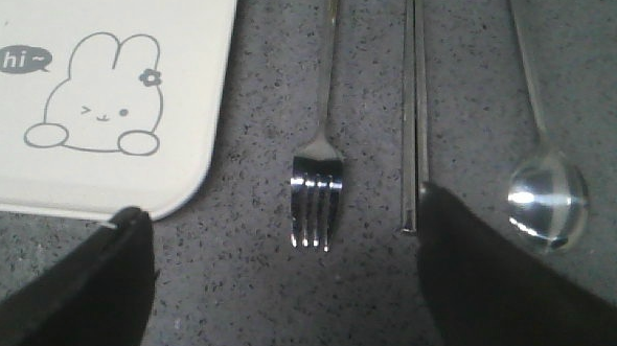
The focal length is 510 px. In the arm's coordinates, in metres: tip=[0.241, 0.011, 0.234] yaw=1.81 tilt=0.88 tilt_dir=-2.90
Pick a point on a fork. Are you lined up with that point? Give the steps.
Fork: at (318, 162)
Spot straight below the gripper: (294, 316)
Gap right in the image ~ 0.013 m
Gap up in the image ~ 0.068 m
Image right, in the arm's axes = (cos(yaw), sin(yaw)) = (cos(1.81), sin(1.81)) = (-0.237, 0.972)
Image up, in the arm's axes = (-sin(yaw), cos(yaw)) = (-0.972, -0.237)
Move = gap right * image right + gap up * image up = 0.013 * (-0.237, 0.972) + 0.068 * (-0.972, -0.237) = (-0.069, -0.003) m
Goal = tip + move = (0.241, 0.011) + (-0.069, -0.003) = (0.172, 0.008) m
Distance to move = sqrt((-0.069)**2 + (-0.003)**2) = 0.069 m
Lined up (within 0.02 m)? 0.069 >= 0.02, so no
